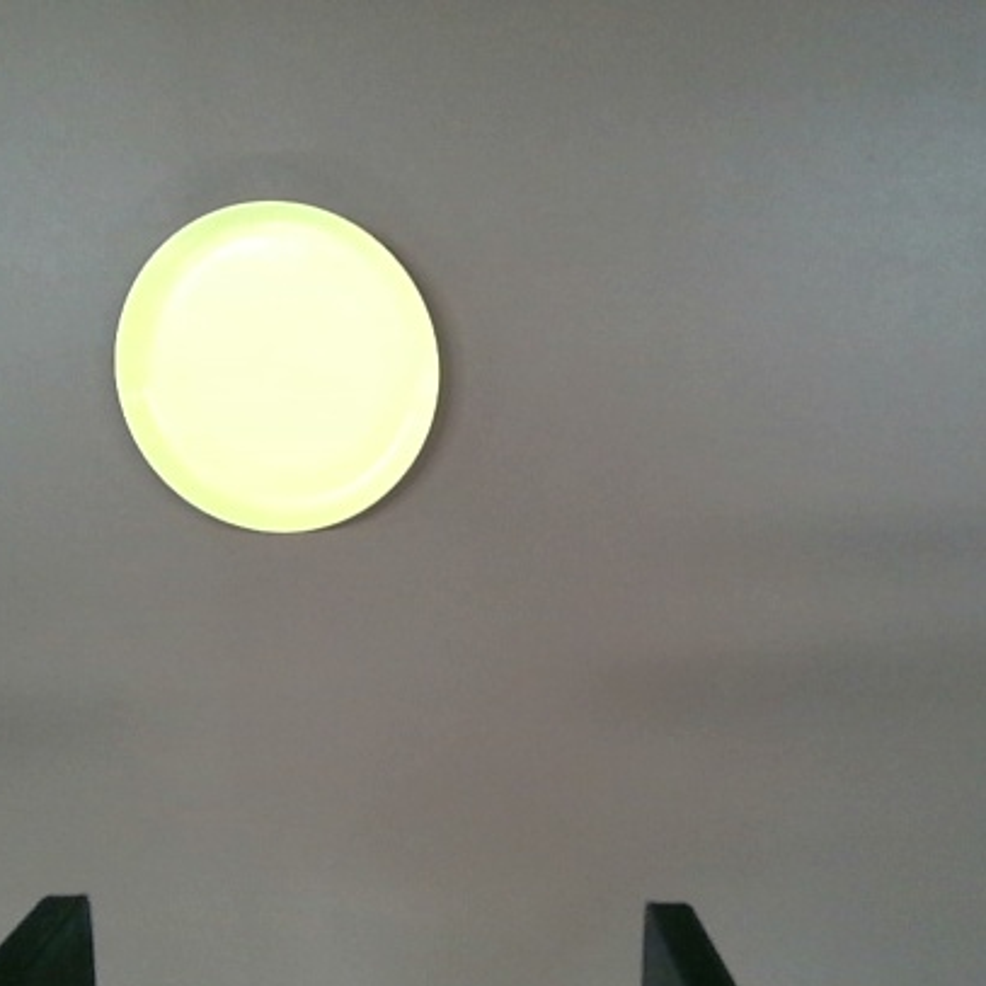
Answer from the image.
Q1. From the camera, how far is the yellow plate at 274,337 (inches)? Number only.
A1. 21.3

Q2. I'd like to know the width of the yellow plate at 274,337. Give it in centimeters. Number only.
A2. 18.5

